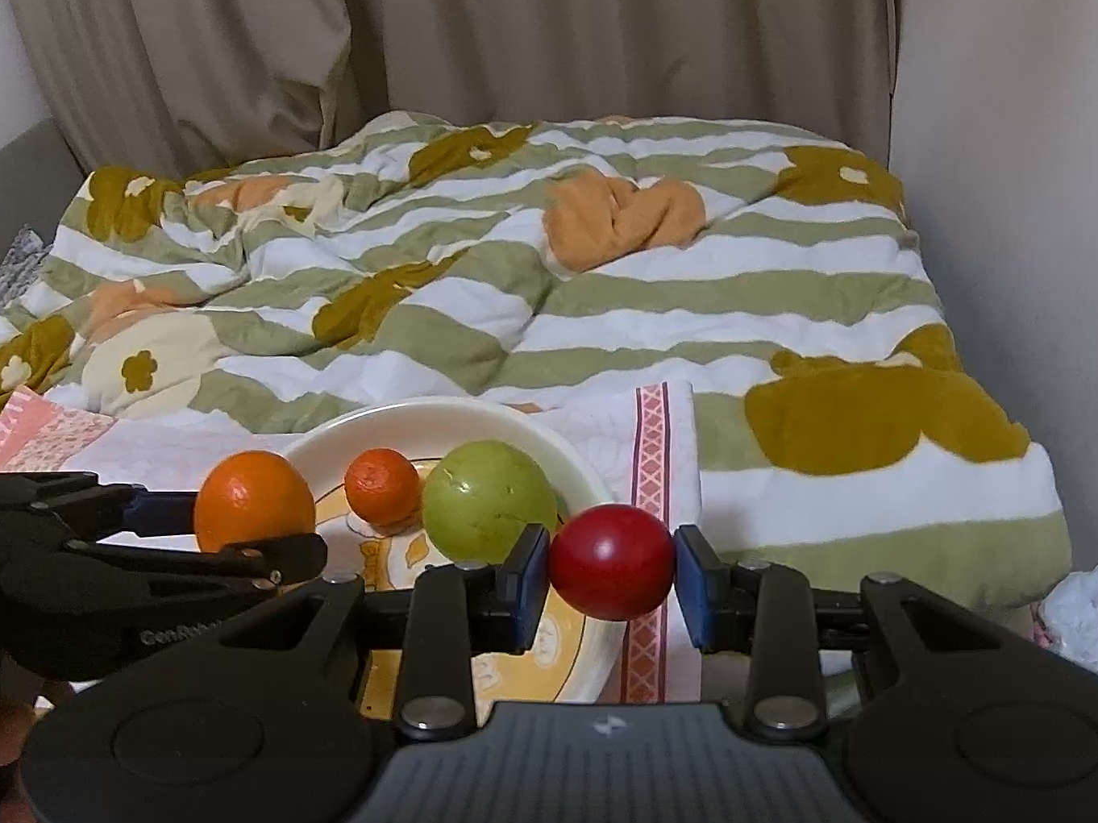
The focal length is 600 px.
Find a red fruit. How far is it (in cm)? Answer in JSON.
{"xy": [609, 556], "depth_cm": 12.9}
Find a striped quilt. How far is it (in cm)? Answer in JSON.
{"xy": [542, 265], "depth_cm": 72.3}
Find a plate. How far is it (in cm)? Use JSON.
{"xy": [413, 429], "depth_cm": 29.0}
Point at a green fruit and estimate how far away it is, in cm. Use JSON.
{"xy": [484, 491], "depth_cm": 22.7}
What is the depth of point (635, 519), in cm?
13.6
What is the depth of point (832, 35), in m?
1.04
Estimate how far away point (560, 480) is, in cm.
25.8
